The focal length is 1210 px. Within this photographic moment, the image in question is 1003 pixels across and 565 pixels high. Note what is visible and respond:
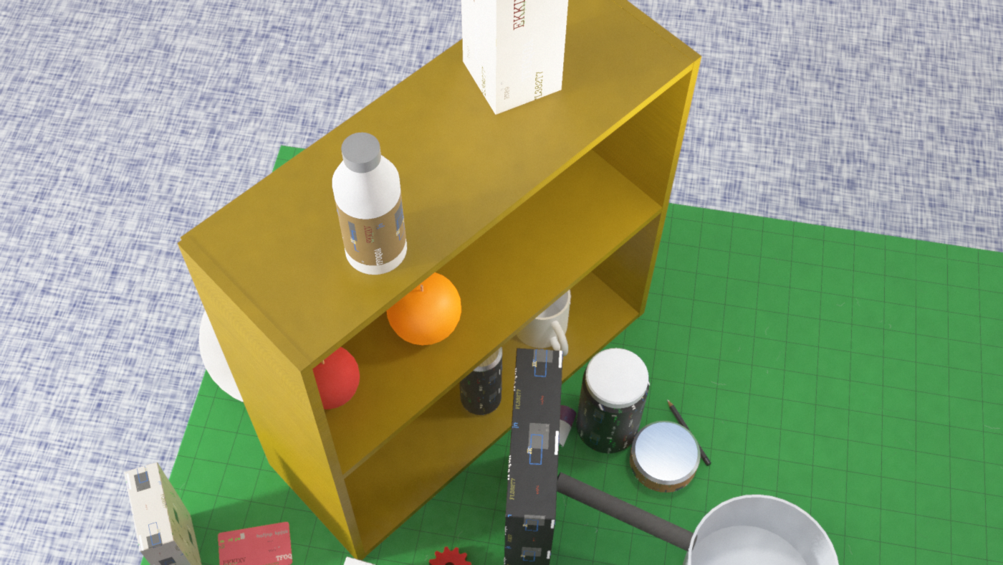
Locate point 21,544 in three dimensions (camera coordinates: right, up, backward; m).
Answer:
(-0.832, -0.454, -2.093)

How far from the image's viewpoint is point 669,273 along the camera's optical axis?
1.66m

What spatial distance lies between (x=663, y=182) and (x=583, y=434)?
0.35m

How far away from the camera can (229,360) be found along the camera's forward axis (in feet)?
4.11

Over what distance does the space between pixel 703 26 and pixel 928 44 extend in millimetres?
499

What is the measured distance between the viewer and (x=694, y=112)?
2585 millimetres

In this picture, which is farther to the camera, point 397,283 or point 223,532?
point 223,532

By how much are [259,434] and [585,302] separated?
47.4 cm

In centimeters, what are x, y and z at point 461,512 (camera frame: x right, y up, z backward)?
(-5.0, -28.3, -148.7)

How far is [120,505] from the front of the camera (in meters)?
2.13

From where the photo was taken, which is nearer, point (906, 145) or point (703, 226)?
point (703, 226)

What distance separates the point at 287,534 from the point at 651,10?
1675 millimetres

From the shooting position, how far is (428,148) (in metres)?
1.13

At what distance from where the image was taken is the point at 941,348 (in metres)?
1.61

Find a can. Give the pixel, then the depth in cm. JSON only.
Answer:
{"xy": [664, 456], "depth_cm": 148.9}

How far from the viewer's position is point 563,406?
60.39 inches

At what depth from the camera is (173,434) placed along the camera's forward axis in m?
2.20

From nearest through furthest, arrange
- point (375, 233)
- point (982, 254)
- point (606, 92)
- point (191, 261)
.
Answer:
point (375, 233) < point (191, 261) < point (606, 92) < point (982, 254)

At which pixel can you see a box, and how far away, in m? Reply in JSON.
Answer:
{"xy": [160, 518], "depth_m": 1.302}
